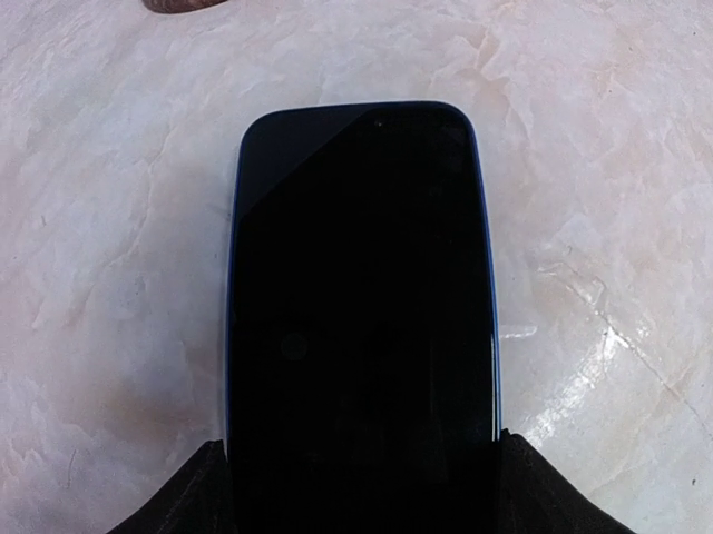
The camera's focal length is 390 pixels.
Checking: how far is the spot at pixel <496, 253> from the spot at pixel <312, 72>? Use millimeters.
90
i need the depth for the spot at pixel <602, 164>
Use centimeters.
11.4
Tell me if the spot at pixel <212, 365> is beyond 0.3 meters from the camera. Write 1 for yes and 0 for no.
0
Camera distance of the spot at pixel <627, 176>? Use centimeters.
11.2
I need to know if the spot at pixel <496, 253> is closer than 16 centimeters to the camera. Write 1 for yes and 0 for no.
1
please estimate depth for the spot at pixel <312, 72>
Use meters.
0.131
